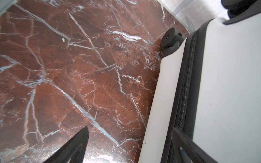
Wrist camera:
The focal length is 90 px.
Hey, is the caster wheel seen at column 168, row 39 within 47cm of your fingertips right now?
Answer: Yes.
